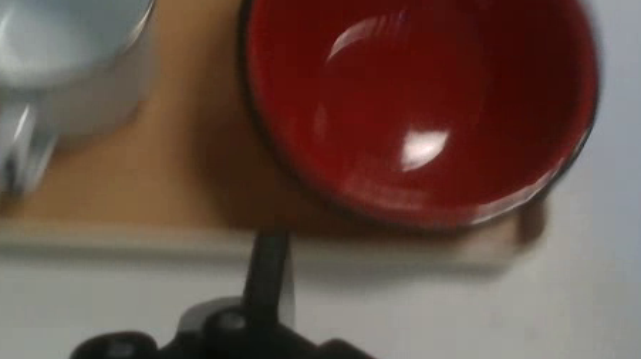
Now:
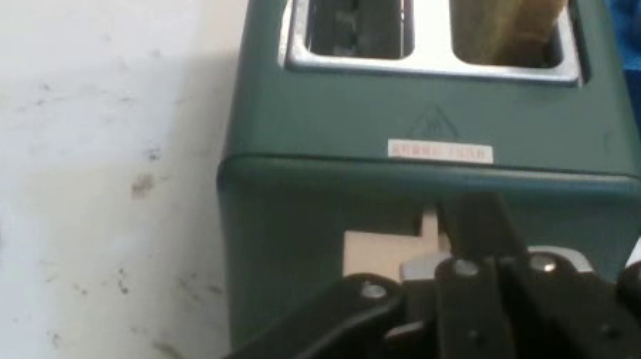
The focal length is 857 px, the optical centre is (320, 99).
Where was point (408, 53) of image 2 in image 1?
out of view
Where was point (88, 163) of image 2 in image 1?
out of view
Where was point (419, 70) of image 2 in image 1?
out of view
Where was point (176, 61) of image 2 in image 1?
out of view
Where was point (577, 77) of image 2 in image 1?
out of view
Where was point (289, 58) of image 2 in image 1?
out of view
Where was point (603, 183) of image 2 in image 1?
out of view
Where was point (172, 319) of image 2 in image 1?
out of view
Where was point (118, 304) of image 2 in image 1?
out of view
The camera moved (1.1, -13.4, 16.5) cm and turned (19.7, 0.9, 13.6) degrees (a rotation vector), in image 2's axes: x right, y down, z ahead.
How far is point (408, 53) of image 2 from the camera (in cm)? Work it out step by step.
Match in image 1: out of view, so can't triangulate
Depth ~ 28.1 cm
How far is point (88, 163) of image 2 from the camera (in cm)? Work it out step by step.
Match in image 1: out of view, so can't triangulate
Depth ~ 44.1 cm
